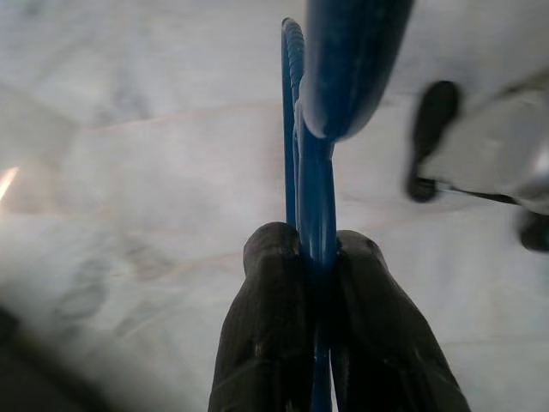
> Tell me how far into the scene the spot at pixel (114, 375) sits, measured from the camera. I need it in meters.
0.896 meters
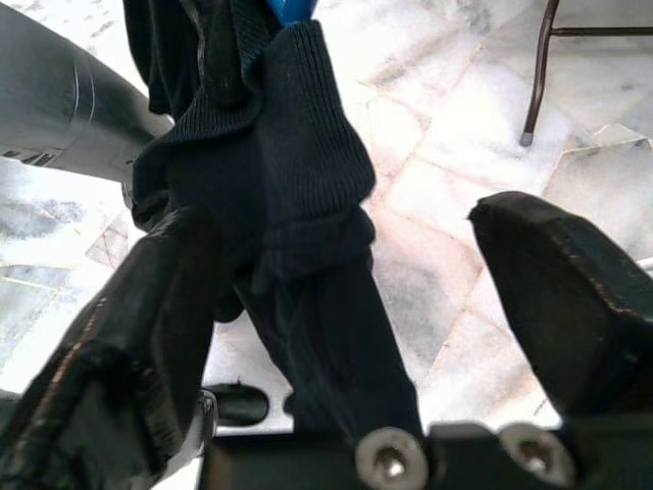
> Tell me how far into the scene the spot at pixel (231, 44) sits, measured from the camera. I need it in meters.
0.127 meters
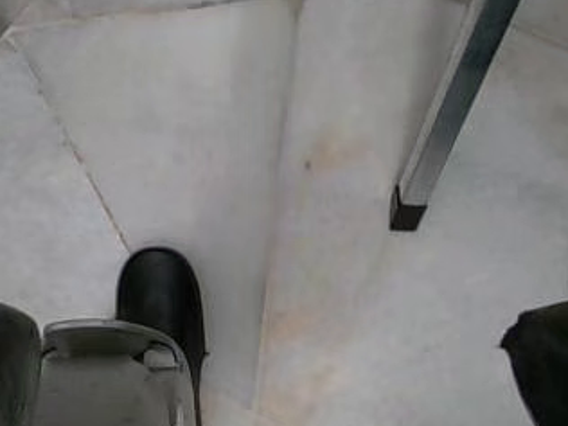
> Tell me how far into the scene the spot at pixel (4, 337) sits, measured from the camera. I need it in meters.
0.087 meters
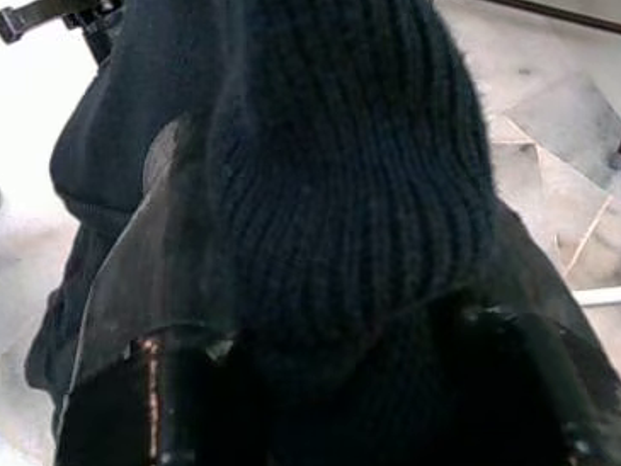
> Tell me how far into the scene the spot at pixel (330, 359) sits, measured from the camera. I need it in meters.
0.062 meters
